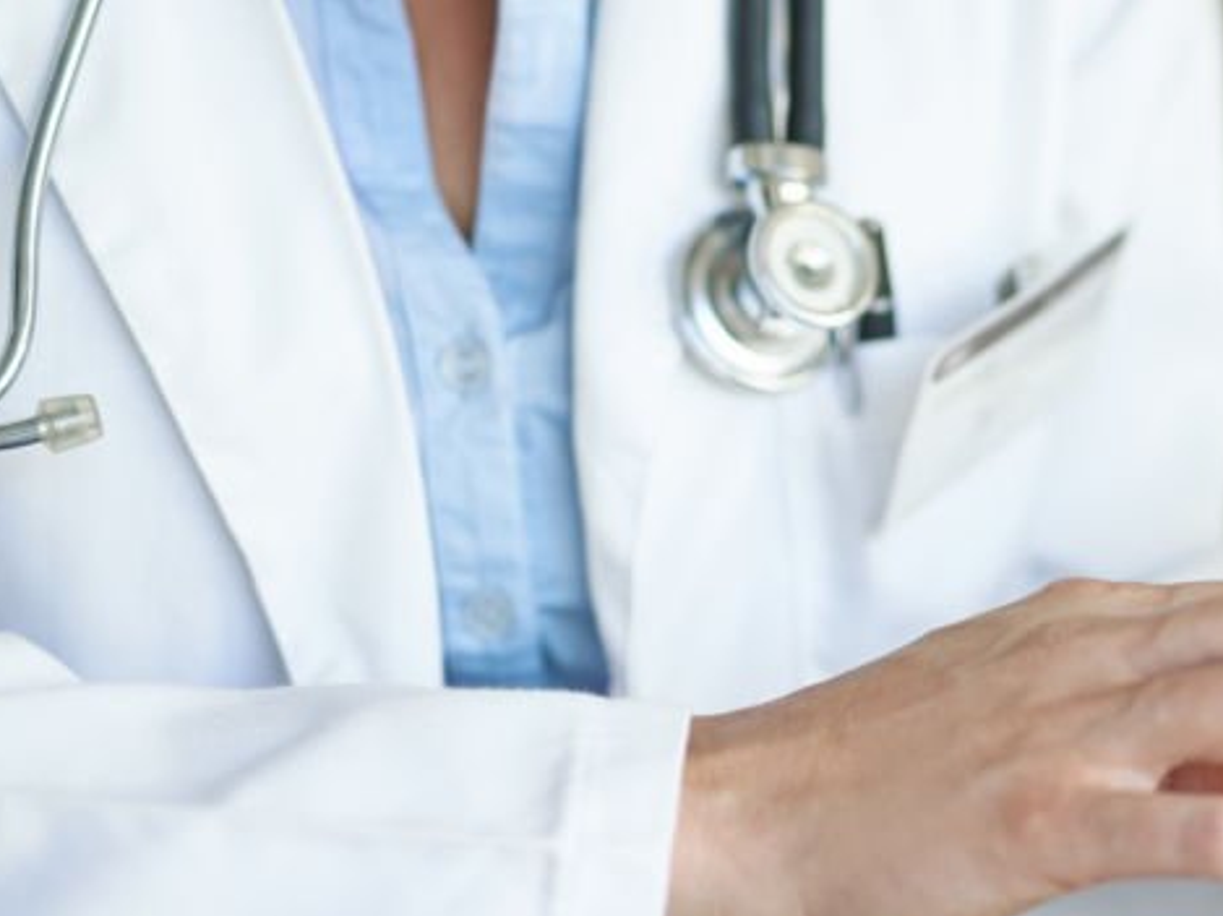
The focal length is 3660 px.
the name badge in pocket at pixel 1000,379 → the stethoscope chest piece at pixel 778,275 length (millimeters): 87
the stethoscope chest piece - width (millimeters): 47
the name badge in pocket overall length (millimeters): 96
